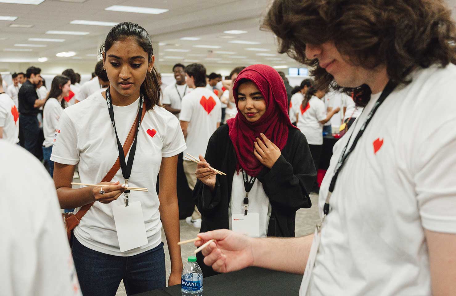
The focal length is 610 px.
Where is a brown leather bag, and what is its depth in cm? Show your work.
Pixel: (108, 177)
Edges: (67, 235), (145, 107)
Size in the image = √((145 − 67)² + (235 − 107)²) = 150 px
True size ≈ 41.9 cm
Depth = focal length × true size ÷ size in the image = 610 × 41.9 ÷ 150 = 170.4 cm
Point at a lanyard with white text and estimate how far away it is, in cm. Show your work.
Pixel: (355, 142)
Edges: (322, 223), (390, 80)
Size in the image = √((390 − 322)² + (223 − 80)²) = 158 px
True size ≈ 31.5 cm
Depth = focal length × true size ÷ size in the image = 610 × 31.5 ÷ 158 = 121.6 cm
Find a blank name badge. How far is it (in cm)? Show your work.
Pixel: (130, 226)
Edges: (129, 203), (132, 248)
Size in the image = √((132 − 129)² + (248 − 203)²) = 45 px
True size ≈ 12.7 cm
Depth = focal length × true size ÷ size in the image = 610 × 12.7 ÷ 45 = 172.2 cm
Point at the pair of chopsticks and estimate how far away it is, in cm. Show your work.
Pixel: (100, 185)
Edges: (71, 182), (148, 190)
Size in the image = √((148 − 71)² + (190 − 182)²) = 77 px
True size ≈ 21.5 cm
Depth = focal length × true size ÷ size in the image = 610 × 21.5 ÷ 77 = 170.3 cm
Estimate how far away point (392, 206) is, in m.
1.11
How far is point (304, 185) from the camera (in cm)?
193.0
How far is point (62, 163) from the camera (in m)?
1.70
